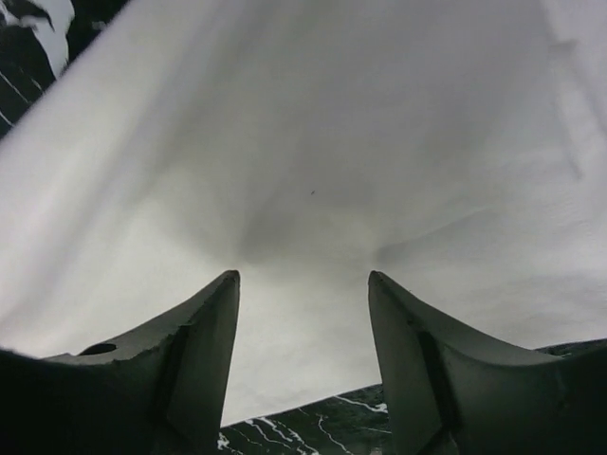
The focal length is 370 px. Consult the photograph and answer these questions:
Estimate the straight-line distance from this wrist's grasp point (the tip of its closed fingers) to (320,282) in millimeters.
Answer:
19

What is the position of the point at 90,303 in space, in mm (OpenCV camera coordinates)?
(-119, 40, 202)

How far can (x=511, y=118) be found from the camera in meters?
0.111

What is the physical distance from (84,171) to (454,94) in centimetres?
13.7

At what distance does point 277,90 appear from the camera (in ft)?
0.383

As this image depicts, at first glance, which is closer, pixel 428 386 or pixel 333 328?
pixel 428 386

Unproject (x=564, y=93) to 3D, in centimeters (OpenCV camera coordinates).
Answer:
(7.4, -4.0, 10.5)

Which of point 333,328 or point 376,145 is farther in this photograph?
point 333,328

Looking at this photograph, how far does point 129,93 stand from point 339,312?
0.125m

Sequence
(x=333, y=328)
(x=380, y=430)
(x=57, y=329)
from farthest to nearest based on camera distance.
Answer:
(x=380, y=430) > (x=57, y=329) > (x=333, y=328)

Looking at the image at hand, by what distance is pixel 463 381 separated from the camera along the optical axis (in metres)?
0.061

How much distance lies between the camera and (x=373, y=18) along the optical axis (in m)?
0.102

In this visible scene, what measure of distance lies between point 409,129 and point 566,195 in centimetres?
5.8

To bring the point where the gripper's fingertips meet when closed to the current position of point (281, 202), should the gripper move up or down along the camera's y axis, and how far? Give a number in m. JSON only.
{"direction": "up", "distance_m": 0.031}

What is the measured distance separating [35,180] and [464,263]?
178 mm

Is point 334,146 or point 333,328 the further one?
point 333,328

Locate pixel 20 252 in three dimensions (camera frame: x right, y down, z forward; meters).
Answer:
(-0.143, 0.011, 0.183)

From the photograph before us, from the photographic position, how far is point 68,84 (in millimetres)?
126

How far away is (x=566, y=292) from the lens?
0.150m

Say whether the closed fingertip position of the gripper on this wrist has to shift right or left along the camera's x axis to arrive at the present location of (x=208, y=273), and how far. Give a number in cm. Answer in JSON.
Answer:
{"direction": "left", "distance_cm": 4.4}

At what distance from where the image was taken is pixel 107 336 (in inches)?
8.74

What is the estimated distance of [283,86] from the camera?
11.6cm

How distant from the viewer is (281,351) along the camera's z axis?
20.5 centimetres

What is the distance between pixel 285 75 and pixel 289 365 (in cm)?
16.0

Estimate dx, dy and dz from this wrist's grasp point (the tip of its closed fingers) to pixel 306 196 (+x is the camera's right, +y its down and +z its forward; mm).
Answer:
(2, -32, -9)

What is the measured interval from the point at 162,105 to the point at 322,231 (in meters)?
0.074

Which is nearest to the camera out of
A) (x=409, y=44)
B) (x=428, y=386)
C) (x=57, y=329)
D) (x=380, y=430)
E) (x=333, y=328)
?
(x=428, y=386)
